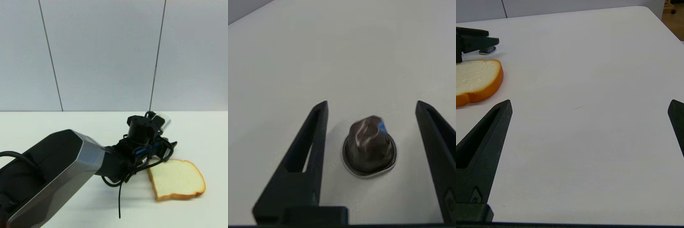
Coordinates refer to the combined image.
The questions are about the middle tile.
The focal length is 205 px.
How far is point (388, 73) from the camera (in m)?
0.185
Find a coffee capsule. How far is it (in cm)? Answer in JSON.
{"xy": [370, 146], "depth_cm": 12.0}
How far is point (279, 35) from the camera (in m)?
0.228
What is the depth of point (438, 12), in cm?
24.0
